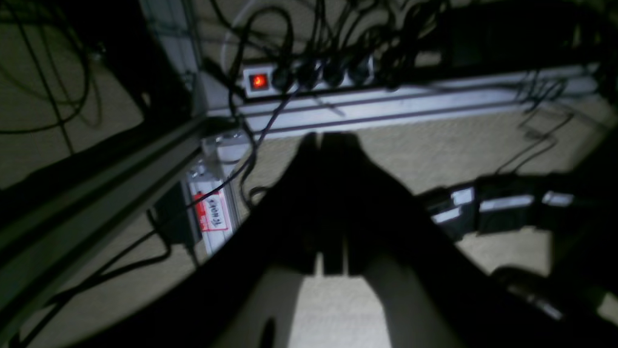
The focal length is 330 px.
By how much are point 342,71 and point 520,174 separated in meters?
0.414

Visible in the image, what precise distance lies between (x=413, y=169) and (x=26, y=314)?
1.884 feet

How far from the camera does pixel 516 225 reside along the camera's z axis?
63.9 cm

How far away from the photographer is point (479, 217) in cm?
63.7

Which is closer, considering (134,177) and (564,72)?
(134,177)

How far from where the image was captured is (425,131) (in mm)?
614

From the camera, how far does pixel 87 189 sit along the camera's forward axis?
28.7 centimetres

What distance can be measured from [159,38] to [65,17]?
18.3 centimetres

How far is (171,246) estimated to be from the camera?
0.753 meters

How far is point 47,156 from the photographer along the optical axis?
0.704 m

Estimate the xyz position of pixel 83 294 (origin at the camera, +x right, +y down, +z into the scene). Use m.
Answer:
(-0.525, 0.285, 0.824)

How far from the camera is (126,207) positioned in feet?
1.098

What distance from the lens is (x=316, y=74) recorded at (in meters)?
0.558

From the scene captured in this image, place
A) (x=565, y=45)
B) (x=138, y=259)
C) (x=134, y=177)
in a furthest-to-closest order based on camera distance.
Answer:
(x=138, y=259) > (x=565, y=45) > (x=134, y=177)

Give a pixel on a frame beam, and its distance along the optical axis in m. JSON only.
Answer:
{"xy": [43, 225], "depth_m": 0.241}

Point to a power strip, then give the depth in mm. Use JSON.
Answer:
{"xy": [310, 75], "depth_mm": 559}

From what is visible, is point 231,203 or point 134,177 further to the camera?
point 231,203

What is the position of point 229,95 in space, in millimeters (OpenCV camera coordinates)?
(-131, -132, 576)

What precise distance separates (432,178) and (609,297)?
0.482 meters
